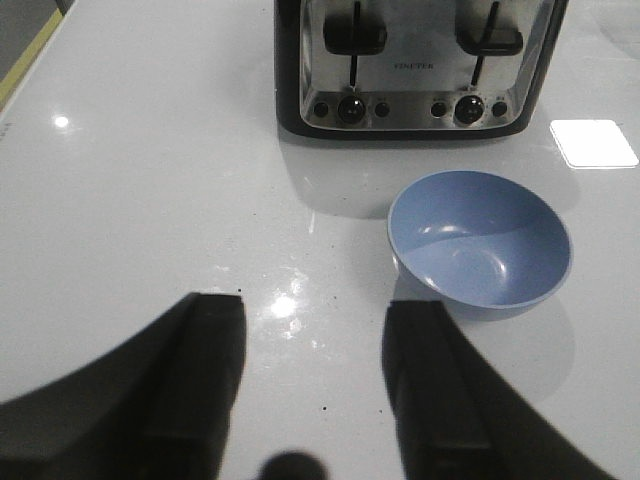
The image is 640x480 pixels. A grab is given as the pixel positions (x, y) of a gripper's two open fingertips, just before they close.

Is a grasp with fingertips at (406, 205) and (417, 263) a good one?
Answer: No

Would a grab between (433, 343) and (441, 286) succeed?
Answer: Yes

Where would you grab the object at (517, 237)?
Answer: [[453, 345], [462, 295]]

